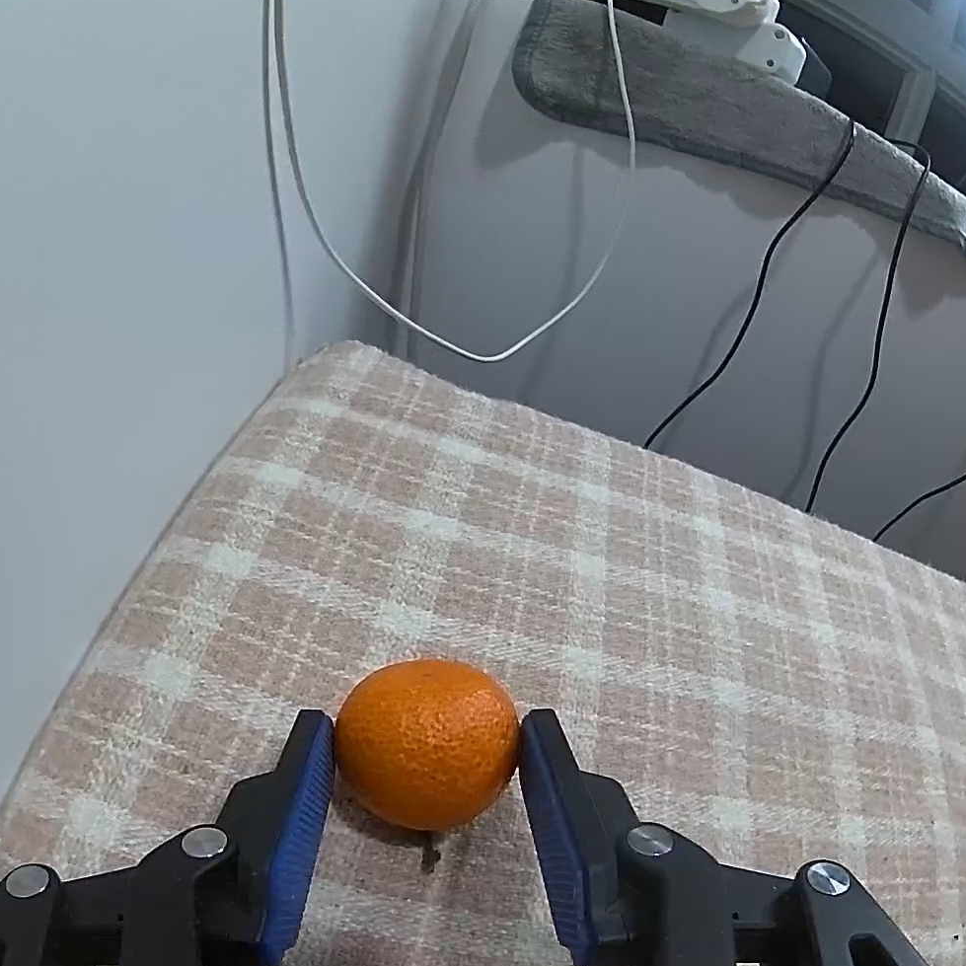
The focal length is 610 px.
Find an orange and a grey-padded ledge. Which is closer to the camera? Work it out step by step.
Orange: pixel (425, 732), depth ≈ 10.9 cm
Grey-padded ledge: pixel (699, 104), depth ≈ 25.1 cm
Depths: 10.9 < 25.1
Answer: orange
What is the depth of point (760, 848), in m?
0.131
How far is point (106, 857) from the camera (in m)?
0.103
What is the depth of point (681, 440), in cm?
43.1
